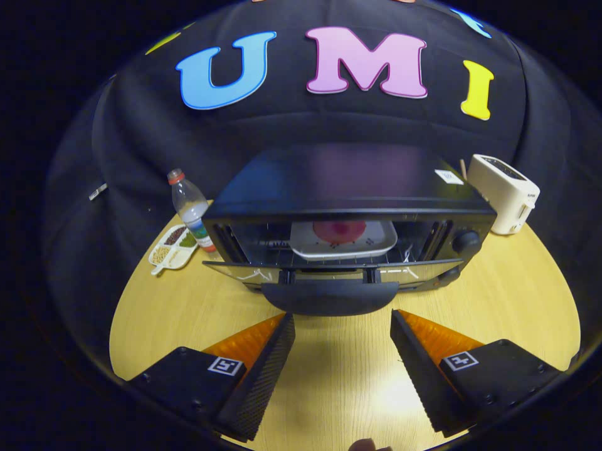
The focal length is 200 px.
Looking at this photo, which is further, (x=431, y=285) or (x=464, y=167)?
(x=464, y=167)

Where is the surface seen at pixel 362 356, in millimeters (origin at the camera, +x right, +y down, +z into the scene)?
(69, 195, 199)

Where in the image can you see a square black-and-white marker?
(224, 366)

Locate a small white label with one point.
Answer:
[448, 176]

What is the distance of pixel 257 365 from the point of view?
7.7cm

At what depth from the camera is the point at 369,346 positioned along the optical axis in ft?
0.689

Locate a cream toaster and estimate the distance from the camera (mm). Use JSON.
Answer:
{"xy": [506, 191], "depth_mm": 265}

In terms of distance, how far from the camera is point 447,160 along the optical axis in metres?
0.582

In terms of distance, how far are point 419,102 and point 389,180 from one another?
0.546 m

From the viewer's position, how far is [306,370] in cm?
19.3

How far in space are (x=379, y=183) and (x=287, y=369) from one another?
293 millimetres

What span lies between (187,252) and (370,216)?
435 millimetres

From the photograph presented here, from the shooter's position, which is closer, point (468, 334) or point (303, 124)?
point (468, 334)

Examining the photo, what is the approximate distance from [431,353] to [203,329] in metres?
0.325

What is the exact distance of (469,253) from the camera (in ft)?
0.539

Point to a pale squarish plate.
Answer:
(344, 252)

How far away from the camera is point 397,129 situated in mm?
543

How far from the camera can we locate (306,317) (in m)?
0.268

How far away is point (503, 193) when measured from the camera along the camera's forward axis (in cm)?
27.7

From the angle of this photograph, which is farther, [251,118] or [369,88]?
[251,118]

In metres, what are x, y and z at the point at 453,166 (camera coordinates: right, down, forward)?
(0.579, -0.275, 0.593)

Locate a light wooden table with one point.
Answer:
(512, 294)

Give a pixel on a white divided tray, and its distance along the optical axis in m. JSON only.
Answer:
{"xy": [172, 247], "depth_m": 0.447}
